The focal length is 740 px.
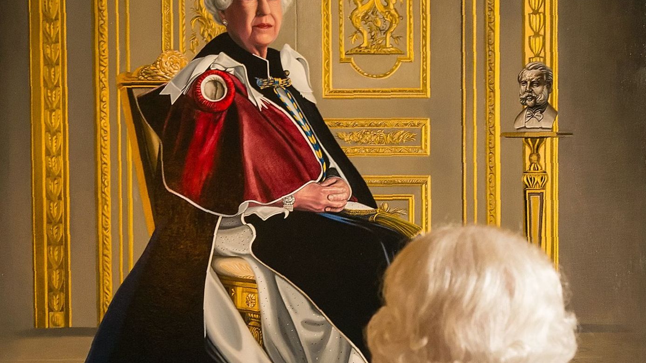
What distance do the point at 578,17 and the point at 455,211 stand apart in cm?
80

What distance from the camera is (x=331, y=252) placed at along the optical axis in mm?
2552

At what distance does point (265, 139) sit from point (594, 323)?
132 cm

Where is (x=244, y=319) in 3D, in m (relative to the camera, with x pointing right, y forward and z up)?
(-0.27, 2.55, -0.47)

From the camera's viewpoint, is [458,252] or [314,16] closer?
[458,252]

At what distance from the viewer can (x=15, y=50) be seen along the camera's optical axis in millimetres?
2566

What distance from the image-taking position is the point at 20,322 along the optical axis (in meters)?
2.63

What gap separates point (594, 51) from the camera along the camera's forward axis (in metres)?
2.58

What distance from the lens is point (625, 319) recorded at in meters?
2.63

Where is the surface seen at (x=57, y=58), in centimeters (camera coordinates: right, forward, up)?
(-93, 256, 43)

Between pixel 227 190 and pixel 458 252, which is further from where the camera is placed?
pixel 227 190

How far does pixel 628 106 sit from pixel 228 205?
1.43 metres

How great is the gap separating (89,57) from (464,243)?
5.77 feet

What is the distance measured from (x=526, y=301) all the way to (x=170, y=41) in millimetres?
1725

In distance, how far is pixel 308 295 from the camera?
2.54m

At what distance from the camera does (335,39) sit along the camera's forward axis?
2.57 m

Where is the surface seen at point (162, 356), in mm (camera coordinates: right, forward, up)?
(-553, 2549, -603)

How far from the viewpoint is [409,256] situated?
4.24ft

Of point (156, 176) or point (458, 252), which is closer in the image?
point (458, 252)

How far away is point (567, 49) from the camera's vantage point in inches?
102

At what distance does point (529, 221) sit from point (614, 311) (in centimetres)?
43
